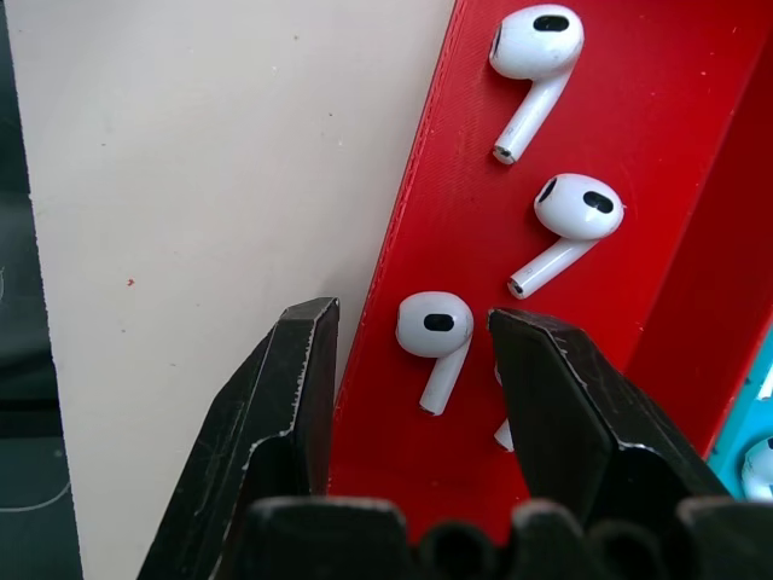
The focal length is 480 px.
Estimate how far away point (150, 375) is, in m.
0.108
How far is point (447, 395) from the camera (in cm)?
10.7
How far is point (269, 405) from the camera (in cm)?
6.3
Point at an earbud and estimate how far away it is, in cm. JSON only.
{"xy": [575, 206], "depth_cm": 9.7}
